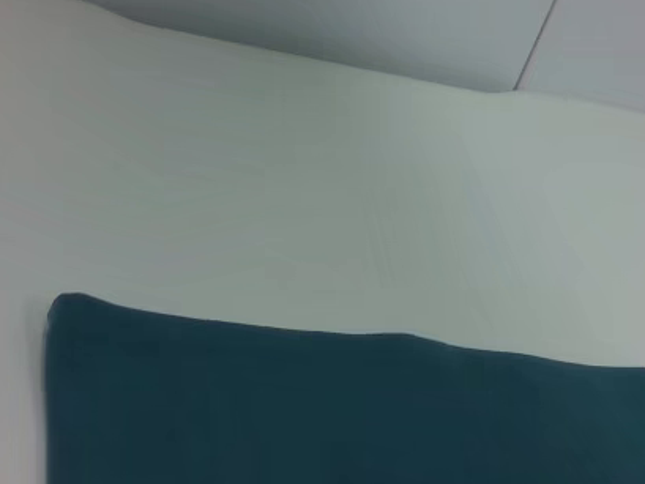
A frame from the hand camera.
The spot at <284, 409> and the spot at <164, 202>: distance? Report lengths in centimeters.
16.8 centimeters
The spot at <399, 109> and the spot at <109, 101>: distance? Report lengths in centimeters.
24.0 centimeters
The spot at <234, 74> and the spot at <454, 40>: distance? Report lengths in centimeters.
21.7 centimeters
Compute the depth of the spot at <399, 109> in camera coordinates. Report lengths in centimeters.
75.5 centimeters
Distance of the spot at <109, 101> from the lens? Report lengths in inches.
24.3 inches
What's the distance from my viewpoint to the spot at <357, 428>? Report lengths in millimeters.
420 millimeters
